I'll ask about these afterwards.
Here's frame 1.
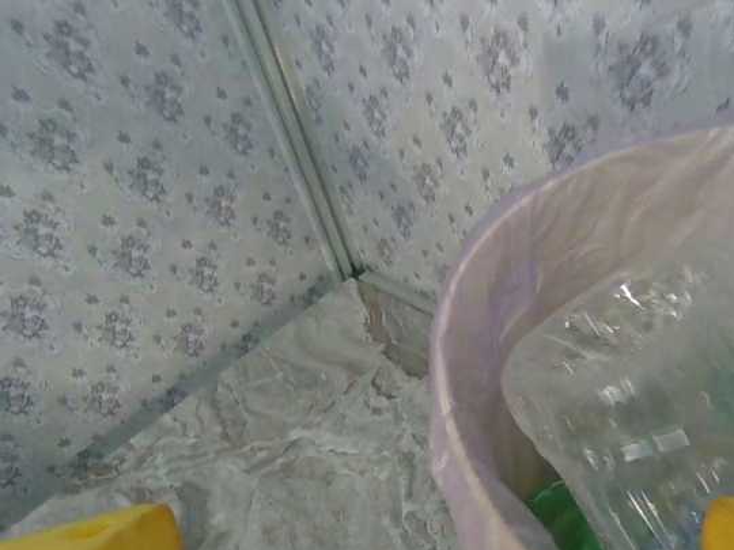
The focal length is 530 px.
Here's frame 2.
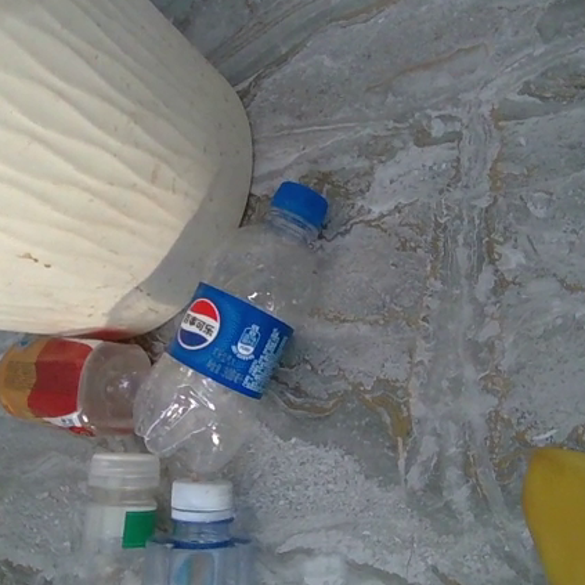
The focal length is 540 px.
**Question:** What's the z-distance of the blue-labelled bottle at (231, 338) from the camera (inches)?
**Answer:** Approx. 10.4 inches

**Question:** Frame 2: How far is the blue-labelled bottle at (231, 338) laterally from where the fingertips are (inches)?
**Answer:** Left 0.4 inches

